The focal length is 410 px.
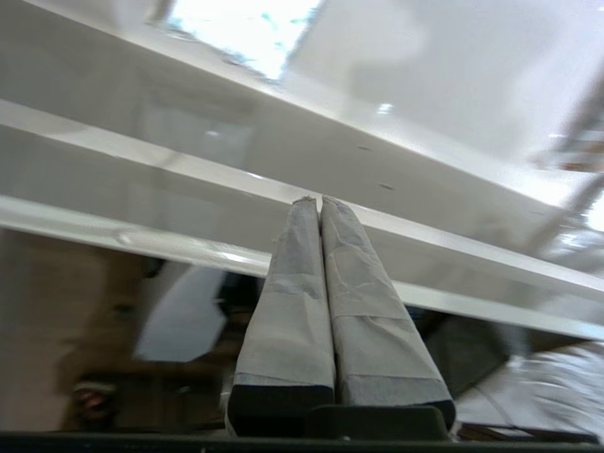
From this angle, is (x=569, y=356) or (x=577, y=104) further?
(x=569, y=356)

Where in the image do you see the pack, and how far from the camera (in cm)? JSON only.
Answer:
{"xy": [243, 31], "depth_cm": 31.8}

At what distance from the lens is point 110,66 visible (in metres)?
0.301

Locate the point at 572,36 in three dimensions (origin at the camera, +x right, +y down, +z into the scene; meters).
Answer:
(0.279, -0.197, 0.435)

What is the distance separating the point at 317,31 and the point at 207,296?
55.1 centimetres

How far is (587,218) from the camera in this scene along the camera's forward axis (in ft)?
1.869

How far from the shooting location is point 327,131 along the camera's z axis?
0.398m

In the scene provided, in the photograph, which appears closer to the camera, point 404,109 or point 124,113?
point 124,113

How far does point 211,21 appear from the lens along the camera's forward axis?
0.308m

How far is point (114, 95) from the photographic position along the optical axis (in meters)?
0.283

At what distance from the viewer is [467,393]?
3.593 ft

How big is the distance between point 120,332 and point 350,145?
1.017m

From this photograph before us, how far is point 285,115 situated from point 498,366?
974 mm

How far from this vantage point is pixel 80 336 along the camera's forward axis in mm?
1122

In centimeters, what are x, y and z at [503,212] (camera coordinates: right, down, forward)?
(22.9, -1.6, 47.6)

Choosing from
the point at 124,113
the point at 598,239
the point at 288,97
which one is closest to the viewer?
the point at 124,113

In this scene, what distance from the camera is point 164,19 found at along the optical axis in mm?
332

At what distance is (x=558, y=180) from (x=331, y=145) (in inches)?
14.19
